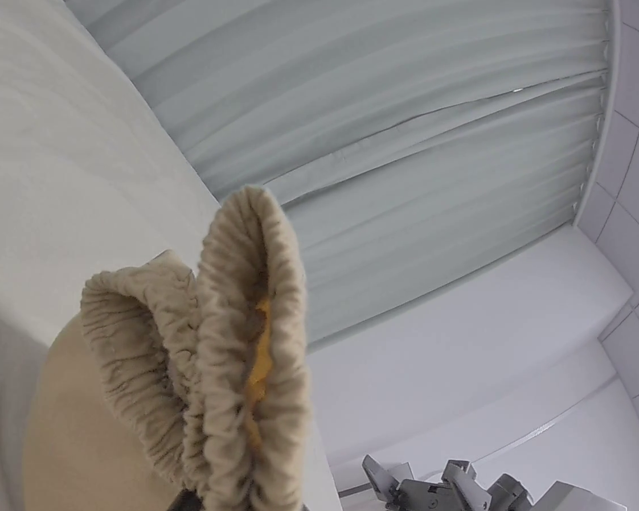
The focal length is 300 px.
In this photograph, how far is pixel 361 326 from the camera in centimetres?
221.2

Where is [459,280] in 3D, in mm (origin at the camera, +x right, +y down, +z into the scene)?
(1073, 158, 2272)

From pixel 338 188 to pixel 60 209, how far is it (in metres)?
1.242

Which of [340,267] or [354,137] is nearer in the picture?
[354,137]

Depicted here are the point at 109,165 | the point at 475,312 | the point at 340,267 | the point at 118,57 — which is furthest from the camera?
the point at 475,312

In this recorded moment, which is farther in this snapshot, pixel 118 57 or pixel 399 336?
pixel 399 336

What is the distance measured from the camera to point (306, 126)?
1198 millimetres

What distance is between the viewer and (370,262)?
1795 mm

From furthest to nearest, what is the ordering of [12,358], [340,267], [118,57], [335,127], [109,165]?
1. [340,267]
2. [335,127]
3. [118,57]
4. [109,165]
5. [12,358]

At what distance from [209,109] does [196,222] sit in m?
0.520

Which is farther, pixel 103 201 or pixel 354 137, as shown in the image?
pixel 354 137

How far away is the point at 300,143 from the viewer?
4.079 feet

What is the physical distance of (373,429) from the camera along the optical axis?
5.894 feet

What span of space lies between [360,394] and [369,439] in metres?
0.310

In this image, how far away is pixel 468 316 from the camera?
2109mm

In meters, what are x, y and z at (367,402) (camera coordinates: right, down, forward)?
(0.366, 0.973, 1.906)

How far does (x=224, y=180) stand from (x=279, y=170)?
9.43 inches

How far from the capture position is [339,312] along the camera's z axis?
6.599 ft

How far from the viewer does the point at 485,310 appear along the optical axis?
2102 millimetres

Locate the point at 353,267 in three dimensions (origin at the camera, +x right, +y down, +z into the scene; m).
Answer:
(0.201, 0.065, 1.779)

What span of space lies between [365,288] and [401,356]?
1.889 feet

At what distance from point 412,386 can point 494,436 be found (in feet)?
3.466

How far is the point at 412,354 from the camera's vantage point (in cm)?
203.6
